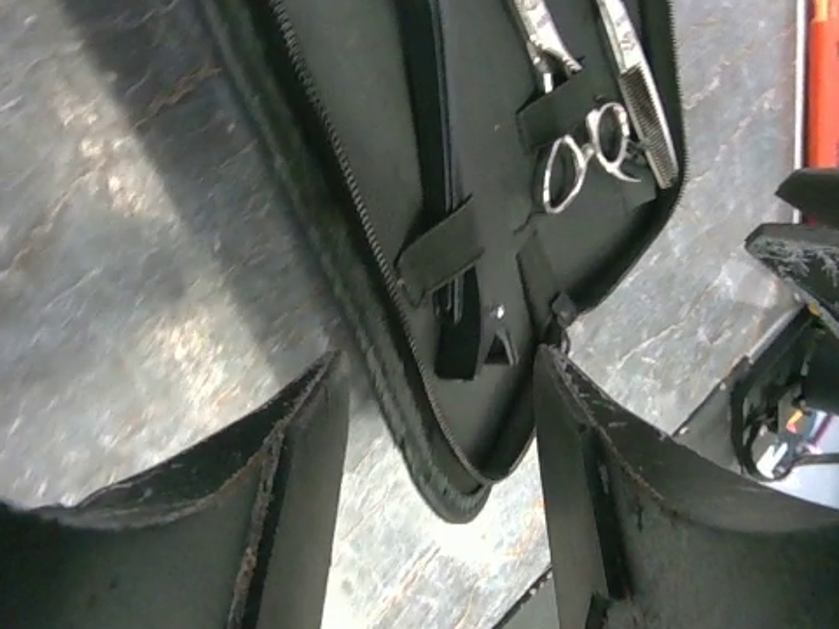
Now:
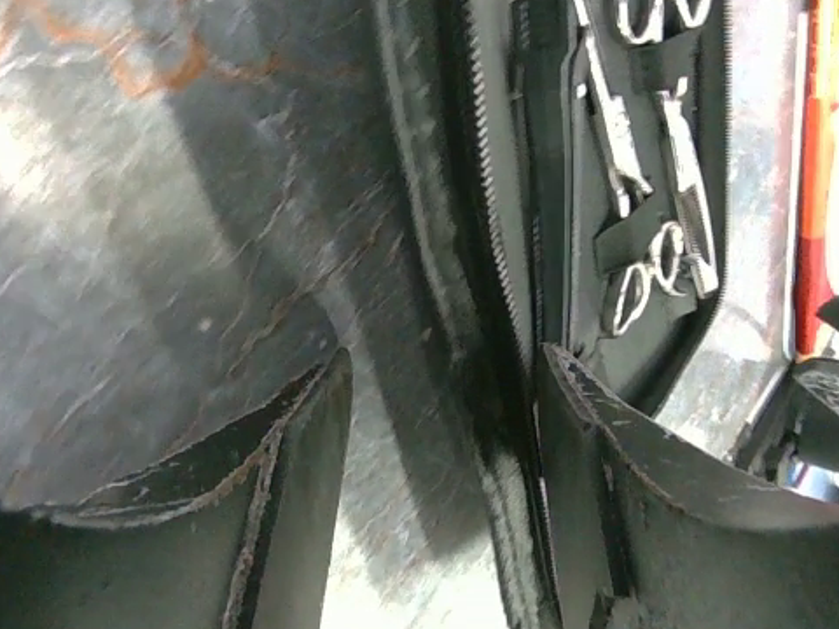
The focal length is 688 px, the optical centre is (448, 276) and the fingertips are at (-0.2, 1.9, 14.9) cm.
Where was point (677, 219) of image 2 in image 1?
[622, 102]
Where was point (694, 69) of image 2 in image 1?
out of view
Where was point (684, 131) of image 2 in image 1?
[618, 10]
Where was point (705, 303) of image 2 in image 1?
[667, 192]
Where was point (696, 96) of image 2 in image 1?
out of view
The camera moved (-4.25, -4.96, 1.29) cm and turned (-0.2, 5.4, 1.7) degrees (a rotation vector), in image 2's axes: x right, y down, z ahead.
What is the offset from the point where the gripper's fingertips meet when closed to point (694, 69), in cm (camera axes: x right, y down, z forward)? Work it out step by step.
Same point in image 1: out of view, so can't triangulate
Depth by eye ≈ 24.8 cm
Right of the camera = (x - centre x) * depth / focal length = (694 - 448) * 24.8 / 688 = 8.9 cm
Down from the camera = (y - centre y) * depth / focal length = (69 - 276) * 24.8 / 688 = -7.5 cm
Offset = (right, down, depth) - fingertips = (8.9, -7.5, 24.8) - (-0.2, 1.9, 14.9) = (9.1, -9.4, 9.9) cm
Between the fingers? no
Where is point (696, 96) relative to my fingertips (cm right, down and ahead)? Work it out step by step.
Same point in image 1: out of view, so can't triangulate
Depth by eye ≈ 25.5 cm
Right of the camera = (x - centre x) * depth / focal length = (696 - 448) * 25.5 / 688 = 9.2 cm
Down from the camera = (y - centre y) * depth / focal length = (96 - 276) * 25.5 / 688 = -6.7 cm
Offset = (right, down, depth) - fingertips = (9.2, -6.7, 25.5) - (-0.2, 1.9, 14.9) = (9.4, -8.6, 10.6) cm
Between the fingers? no
